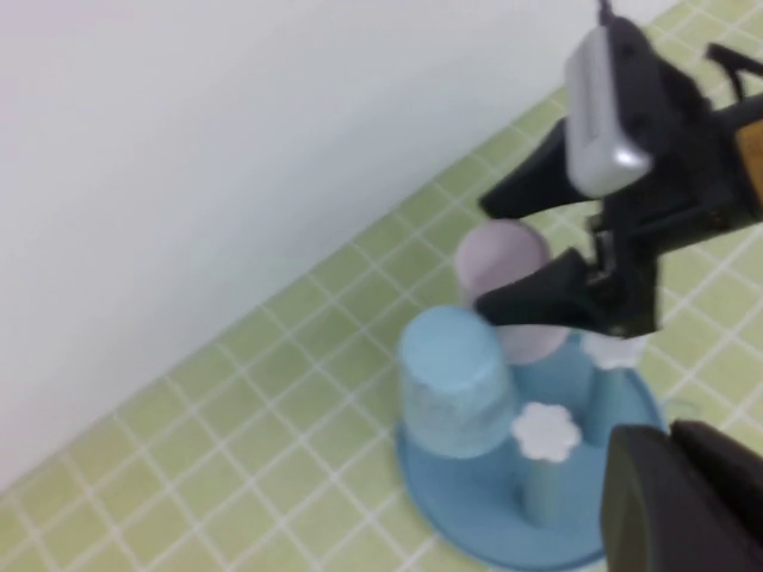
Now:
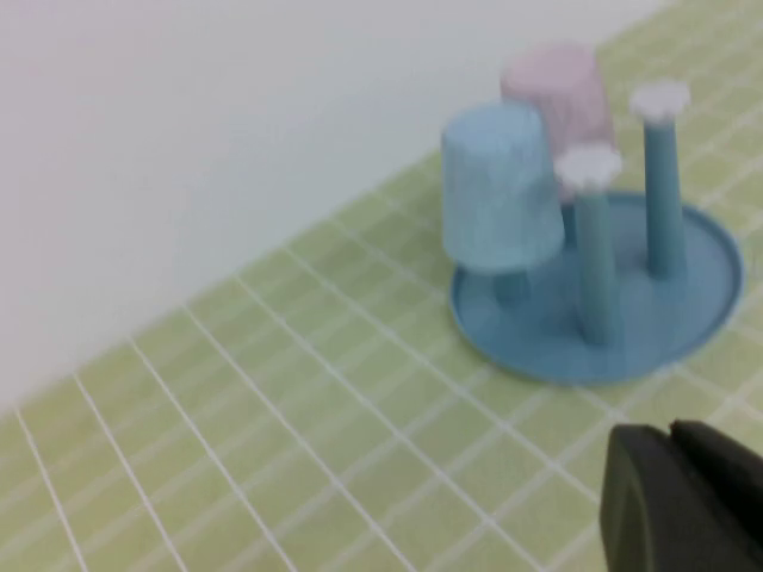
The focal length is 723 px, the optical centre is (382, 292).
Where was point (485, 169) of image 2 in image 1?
[445, 399]
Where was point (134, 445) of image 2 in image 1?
out of view
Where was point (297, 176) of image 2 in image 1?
[239, 280]
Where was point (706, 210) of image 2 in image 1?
[636, 366]
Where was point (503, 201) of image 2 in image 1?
[459, 419]
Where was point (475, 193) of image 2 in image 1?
[432, 410]
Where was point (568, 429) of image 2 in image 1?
out of view
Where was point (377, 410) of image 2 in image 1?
out of view
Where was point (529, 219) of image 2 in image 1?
[482, 429]
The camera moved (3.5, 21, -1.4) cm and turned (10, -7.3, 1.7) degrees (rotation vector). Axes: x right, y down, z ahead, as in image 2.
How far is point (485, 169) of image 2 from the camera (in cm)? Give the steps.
In image 1: (445, 399)
Lens distortion: small
With the camera's turn undone = (445, 399) rotated by (-10, 7.3, -1.7) degrees = (550, 533)
Shift in y = 533 - 169 = 364 px
Pixels from centre = 533 - 292 = 241 px
Depth = (focal length × move down - pixels from centre × move ahead) / shift = (723 × 21 - 241 × (-1.4)) / 364 = (15183 - (-337.4)) / 364 = 15520.4 / 364 = 42.6 cm
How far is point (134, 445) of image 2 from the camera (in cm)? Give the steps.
In image 1: out of view, so can't triangulate
Depth ≈ 53.7 cm
